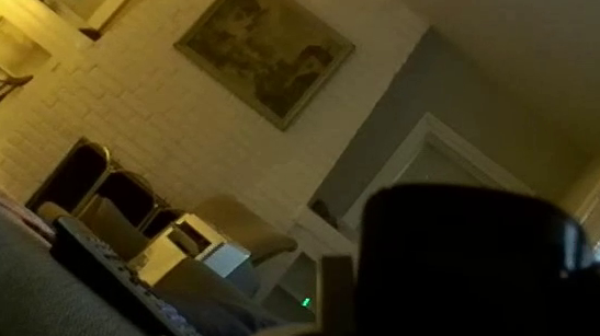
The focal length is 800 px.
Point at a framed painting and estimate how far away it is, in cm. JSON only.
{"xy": [257, 41], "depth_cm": 400.2}
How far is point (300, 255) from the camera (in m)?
3.901
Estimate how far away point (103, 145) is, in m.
3.983
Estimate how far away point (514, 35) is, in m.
3.657
